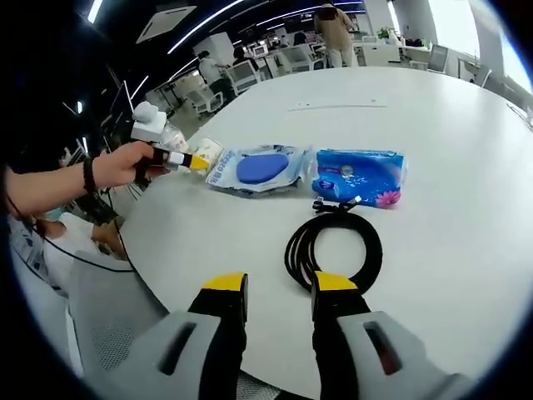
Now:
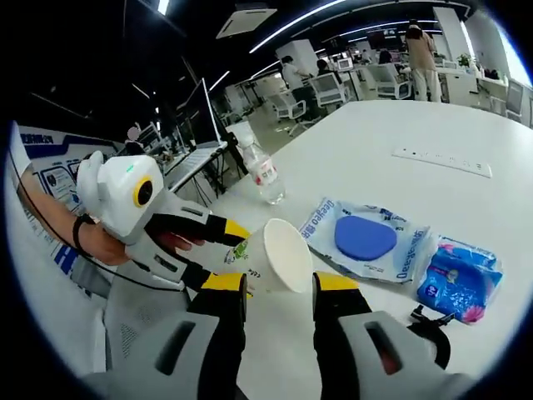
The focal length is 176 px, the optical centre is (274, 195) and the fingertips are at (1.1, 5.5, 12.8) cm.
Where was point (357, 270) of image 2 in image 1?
[256, 188]
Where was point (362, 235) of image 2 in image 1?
[258, 165]
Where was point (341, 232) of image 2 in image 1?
[242, 169]
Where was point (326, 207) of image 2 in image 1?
[228, 156]
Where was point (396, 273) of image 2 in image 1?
[289, 180]
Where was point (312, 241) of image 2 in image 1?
[219, 182]
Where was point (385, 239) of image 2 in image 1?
[278, 163]
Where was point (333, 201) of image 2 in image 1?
[234, 151]
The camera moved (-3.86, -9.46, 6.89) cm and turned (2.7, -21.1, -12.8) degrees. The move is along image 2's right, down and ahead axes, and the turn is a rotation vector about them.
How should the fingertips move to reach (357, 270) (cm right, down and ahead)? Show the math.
In image 1: (256, 188)
Lens distortion: too large to triangulate
Depth ≈ 20.5 cm
Right of the camera ≈ 11.3 cm
Down from the camera ≈ 10.3 cm
Offset = (right, down, depth) - fingertips = (11.3, 10.3, 20.5) - (1.1, 5.5, 12.8) = (10.2, 4.8, 7.7) cm
Between the fingers? no
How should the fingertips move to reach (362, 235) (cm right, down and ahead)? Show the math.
In image 1: (258, 165)
Lens distortion: too large to triangulate
Depth ≈ 24.5 cm
Right of the camera ≈ 13.7 cm
Down from the camera ≈ 6.3 cm
Offset = (right, down, depth) - fingertips = (13.7, 6.3, 24.5) - (1.1, 5.5, 12.8) = (12.6, 0.8, 11.7) cm
Between the fingers? no
